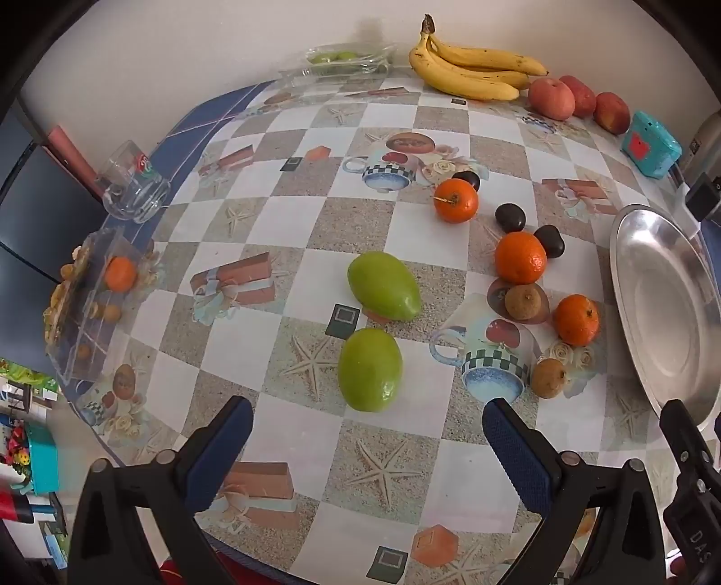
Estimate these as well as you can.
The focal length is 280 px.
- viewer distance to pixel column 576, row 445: 143 millimetres
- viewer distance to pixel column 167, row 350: 219 millimetres
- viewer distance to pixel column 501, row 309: 188 millimetres
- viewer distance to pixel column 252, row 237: 245 millimetres
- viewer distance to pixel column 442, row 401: 173 millimetres
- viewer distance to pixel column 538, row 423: 156 millimetres
